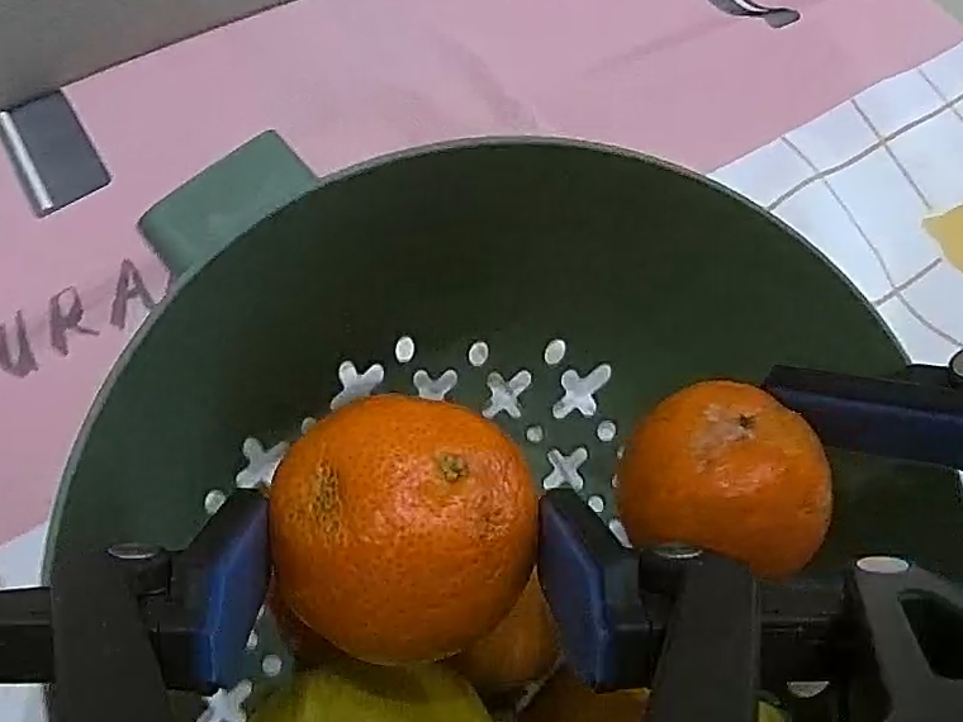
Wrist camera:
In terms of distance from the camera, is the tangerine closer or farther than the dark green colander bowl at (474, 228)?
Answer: closer
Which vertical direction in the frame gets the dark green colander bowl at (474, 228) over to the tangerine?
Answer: down
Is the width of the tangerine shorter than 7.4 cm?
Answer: yes
